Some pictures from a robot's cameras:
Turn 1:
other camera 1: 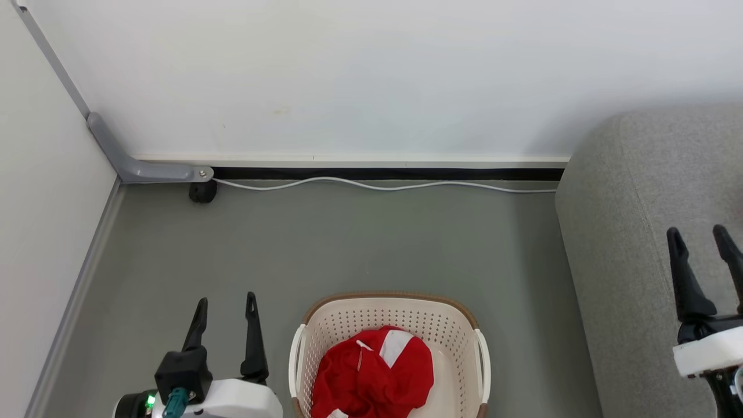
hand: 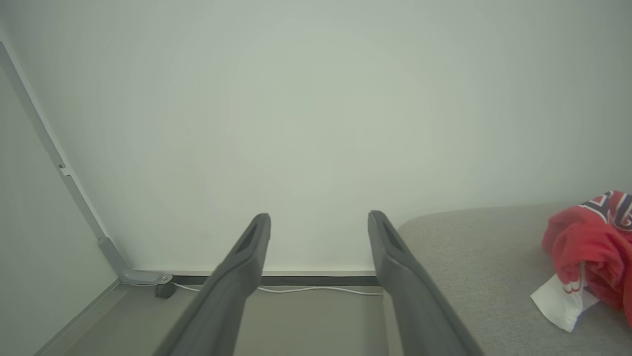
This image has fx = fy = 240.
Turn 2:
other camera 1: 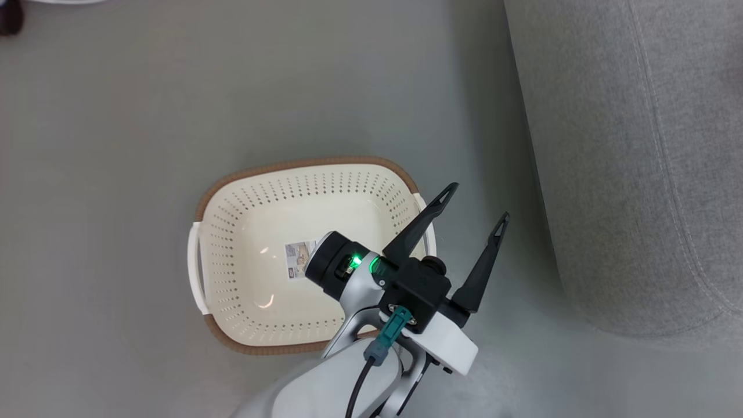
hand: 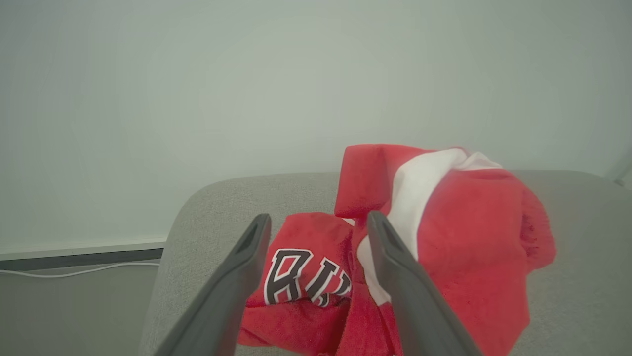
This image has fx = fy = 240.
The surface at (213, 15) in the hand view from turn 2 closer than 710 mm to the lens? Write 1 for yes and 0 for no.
1

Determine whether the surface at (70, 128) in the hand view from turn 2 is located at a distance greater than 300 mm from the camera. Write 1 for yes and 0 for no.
1

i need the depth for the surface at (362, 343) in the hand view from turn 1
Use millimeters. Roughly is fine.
approx. 629 mm

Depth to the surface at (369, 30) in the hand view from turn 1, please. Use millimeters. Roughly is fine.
approx. 489 mm

